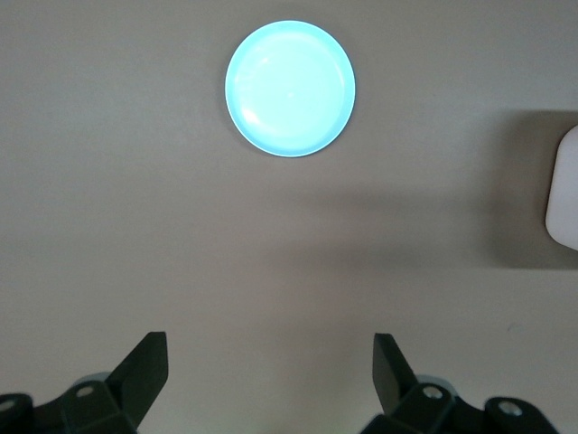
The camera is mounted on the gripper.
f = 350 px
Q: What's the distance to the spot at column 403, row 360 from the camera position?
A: 0.127m
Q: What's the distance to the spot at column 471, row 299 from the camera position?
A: 0.593m
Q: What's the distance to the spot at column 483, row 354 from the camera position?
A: 0.615m
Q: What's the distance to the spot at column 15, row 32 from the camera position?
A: 0.480m
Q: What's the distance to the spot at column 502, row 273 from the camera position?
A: 0.586m
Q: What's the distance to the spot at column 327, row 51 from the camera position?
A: 0.496m
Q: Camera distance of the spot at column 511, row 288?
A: 0.593m
